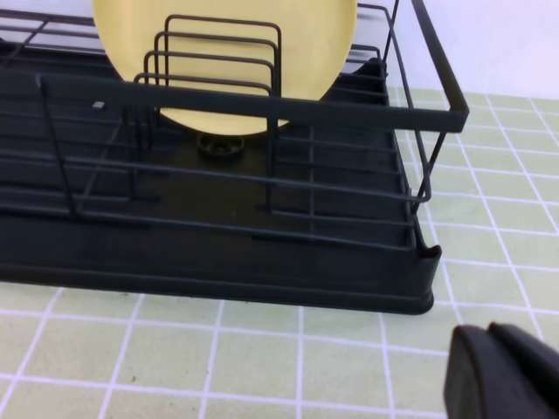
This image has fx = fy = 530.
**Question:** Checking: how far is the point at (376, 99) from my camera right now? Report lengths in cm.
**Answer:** Around 52 centimetres

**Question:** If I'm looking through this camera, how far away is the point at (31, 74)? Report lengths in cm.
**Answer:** Around 27 centimetres

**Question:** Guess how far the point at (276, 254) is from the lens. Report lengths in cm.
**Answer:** Around 36 centimetres

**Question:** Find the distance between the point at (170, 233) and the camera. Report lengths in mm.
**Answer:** Around 363 millimetres

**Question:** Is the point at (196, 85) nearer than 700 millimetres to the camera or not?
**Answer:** Yes

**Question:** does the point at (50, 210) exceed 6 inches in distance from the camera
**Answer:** Yes

